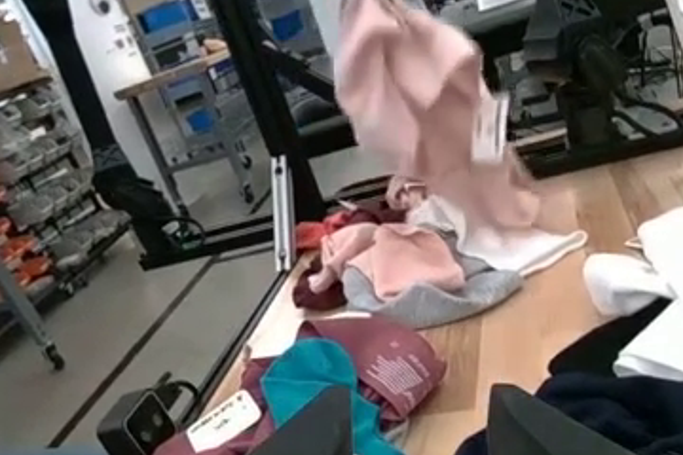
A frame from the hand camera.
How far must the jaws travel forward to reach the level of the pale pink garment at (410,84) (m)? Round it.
0.43 m
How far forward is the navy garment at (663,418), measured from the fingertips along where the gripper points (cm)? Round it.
16 cm
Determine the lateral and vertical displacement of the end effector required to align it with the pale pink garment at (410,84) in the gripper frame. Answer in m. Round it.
right by 0.03 m; up by 0.05 m
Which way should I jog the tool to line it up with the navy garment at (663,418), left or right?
right
